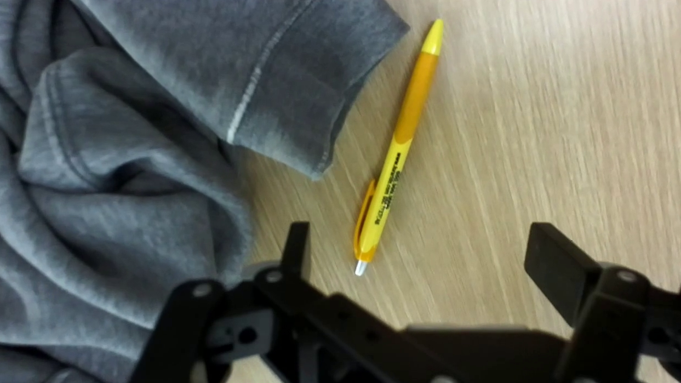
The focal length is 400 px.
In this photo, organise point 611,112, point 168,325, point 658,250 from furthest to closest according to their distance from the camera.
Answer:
1. point 658,250
2. point 611,112
3. point 168,325

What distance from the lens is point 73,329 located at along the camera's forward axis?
0.167 m

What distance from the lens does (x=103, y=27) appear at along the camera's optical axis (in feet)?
0.489

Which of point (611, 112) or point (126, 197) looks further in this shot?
point (611, 112)

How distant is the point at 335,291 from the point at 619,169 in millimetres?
169

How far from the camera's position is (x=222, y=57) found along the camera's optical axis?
0.544 feet

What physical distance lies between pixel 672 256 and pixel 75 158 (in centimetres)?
29.9

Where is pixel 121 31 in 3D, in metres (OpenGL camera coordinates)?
(-0.080, 0.059, -0.147)

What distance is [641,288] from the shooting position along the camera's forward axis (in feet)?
0.358

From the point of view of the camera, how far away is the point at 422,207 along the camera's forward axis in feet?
0.729

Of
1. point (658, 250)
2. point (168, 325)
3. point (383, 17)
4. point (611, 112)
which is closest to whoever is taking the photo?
point (168, 325)

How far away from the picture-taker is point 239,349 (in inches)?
4.48

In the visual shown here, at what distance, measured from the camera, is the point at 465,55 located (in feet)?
0.654

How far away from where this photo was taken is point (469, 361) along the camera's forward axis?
85 millimetres

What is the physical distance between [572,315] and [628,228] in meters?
0.127

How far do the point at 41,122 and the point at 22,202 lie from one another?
0.100ft

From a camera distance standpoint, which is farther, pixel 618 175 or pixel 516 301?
pixel 516 301

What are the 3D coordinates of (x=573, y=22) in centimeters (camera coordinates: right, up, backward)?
(11.2, 8.2, -19.4)

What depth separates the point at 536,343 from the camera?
0.297 feet

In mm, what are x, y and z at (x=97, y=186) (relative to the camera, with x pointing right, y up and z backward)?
(-95, 2, -157)

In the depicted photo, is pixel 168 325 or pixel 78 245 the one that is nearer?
pixel 168 325

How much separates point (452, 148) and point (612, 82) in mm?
84
